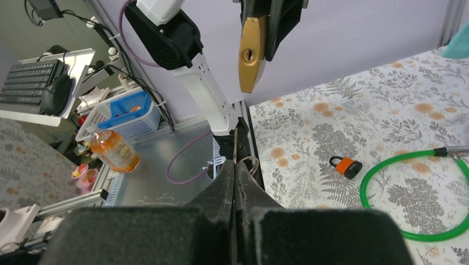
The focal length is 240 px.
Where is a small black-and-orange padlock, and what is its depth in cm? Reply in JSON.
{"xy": [349, 167], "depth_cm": 55.0}
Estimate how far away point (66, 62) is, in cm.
58.8
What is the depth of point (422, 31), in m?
0.800
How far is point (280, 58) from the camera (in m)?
0.827
